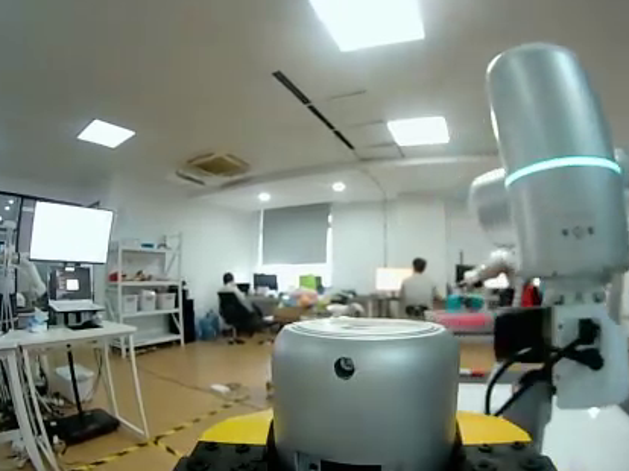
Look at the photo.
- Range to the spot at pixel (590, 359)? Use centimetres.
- Depth: 13.2 centimetres.
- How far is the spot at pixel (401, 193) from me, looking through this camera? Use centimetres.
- Close to 500.0 centimetres.
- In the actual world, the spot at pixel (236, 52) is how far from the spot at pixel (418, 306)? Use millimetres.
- Best guess: 3680 millimetres.
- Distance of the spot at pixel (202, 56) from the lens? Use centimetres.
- 207.9 centimetres, roughly.
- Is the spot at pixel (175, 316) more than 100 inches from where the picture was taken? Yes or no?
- yes
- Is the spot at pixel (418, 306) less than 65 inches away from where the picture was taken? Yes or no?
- no
